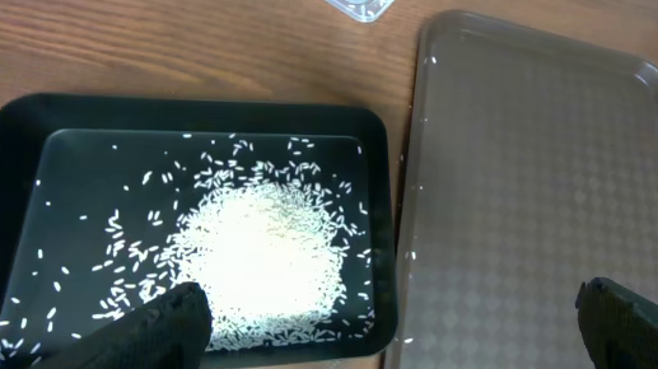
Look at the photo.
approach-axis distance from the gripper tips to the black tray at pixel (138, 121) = 0.228 m.
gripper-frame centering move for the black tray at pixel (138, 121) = 0.198 m left, then 0.045 m down.
